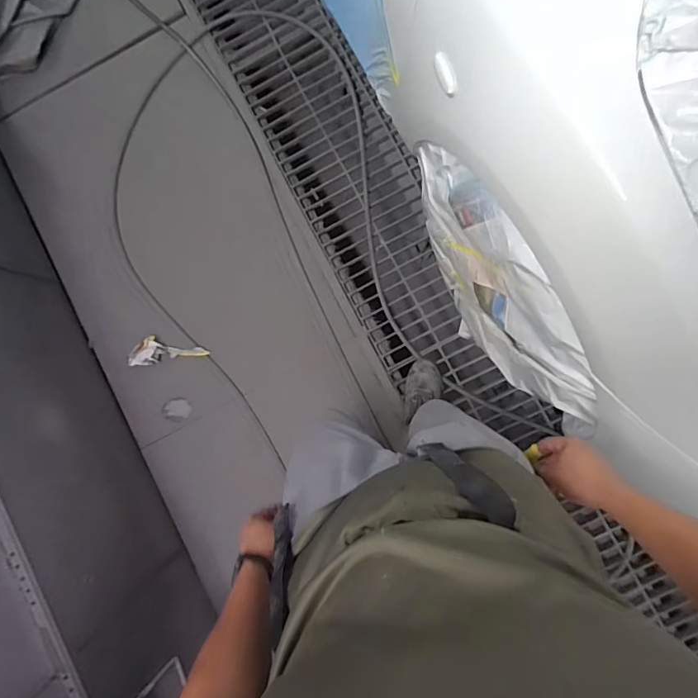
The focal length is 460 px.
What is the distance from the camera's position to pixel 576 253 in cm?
62.8

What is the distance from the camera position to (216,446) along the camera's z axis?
4.504ft

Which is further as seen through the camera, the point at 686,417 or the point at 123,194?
the point at 123,194

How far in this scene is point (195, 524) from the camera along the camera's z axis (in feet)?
4.332

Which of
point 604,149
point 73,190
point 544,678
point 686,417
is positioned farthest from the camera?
point 73,190

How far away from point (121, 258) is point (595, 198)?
52.29 inches

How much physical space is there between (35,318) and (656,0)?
148.5 cm

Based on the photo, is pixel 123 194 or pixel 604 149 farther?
pixel 123 194

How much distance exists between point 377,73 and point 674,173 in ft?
2.463

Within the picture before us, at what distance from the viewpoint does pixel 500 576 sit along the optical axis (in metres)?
0.328

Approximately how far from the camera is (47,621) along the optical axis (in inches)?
32.19

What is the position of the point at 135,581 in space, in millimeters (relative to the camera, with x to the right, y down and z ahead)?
(-517, 561, 1106)

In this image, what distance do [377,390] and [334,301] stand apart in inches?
11.74

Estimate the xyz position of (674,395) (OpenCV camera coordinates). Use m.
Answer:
(0.444, 0.062, 0.656)

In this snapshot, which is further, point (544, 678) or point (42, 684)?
point (42, 684)

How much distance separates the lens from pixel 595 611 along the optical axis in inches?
11.25

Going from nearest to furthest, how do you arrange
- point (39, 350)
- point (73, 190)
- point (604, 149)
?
point (604, 149), point (39, 350), point (73, 190)

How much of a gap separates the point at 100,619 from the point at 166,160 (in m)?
1.286

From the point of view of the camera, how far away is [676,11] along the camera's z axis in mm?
471

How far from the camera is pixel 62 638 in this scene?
2.732ft

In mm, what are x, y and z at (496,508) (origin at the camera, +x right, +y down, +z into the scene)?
(130, 141, 420)

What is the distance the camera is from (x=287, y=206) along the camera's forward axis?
1.430 meters

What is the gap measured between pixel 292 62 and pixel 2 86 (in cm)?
98.7
